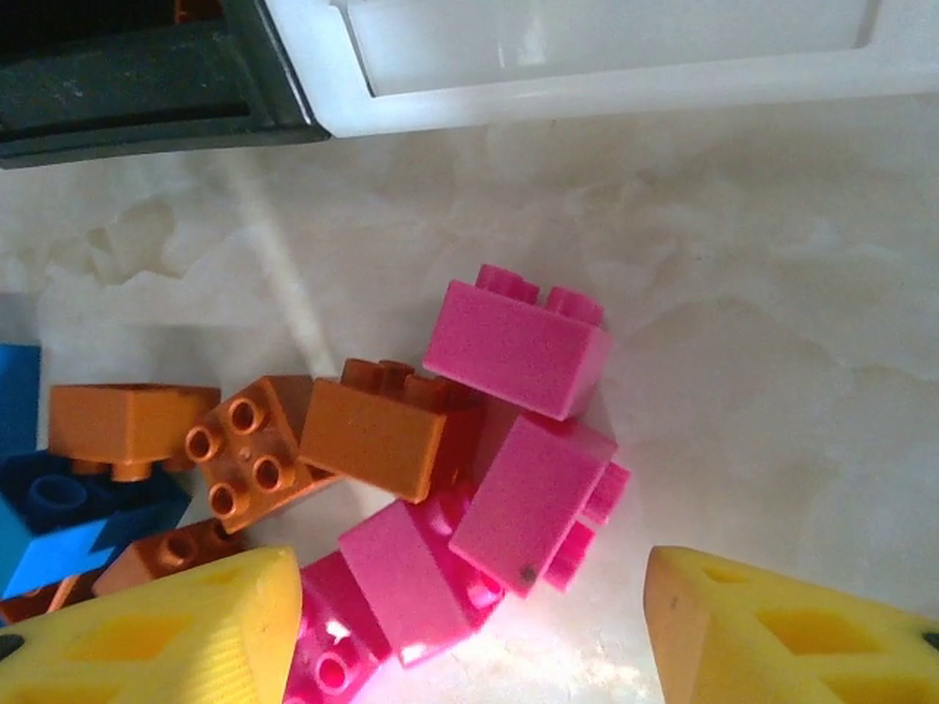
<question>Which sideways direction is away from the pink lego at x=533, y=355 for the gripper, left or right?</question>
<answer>left</answer>
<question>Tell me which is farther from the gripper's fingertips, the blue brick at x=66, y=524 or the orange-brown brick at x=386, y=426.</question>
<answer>the blue brick</answer>
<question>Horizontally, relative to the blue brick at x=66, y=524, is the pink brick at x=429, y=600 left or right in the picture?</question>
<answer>right</answer>
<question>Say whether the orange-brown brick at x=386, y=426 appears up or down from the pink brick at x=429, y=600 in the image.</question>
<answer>up</answer>
